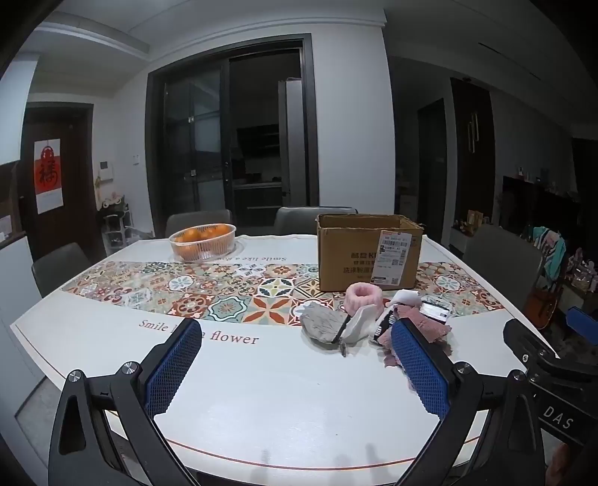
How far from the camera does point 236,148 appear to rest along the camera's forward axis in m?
3.559

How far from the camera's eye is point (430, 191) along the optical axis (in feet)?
9.749

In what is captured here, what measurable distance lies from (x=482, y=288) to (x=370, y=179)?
1.296 metres

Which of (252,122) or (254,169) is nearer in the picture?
(252,122)

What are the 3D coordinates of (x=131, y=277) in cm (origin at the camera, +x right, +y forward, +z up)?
(-53.7, 60.9, -7.7)

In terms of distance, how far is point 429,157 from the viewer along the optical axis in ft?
9.274

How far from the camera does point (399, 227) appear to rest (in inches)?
22.66

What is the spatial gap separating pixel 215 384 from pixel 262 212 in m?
3.497

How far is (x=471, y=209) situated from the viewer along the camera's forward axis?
2.190 metres

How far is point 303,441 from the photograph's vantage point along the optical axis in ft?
0.647

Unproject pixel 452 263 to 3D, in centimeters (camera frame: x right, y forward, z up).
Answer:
(49.6, 61.2, -3.0)

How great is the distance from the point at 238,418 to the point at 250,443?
0.040 metres

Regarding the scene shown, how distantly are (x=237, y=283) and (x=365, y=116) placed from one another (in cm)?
152.3

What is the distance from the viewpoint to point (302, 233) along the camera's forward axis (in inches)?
38.31

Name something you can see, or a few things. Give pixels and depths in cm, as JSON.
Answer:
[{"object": "grey cloth", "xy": [323, 325], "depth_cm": 36.1}]

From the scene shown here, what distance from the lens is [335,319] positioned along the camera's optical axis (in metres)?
0.386

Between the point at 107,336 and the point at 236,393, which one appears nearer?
the point at 236,393

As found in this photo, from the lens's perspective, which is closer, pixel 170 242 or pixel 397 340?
pixel 397 340
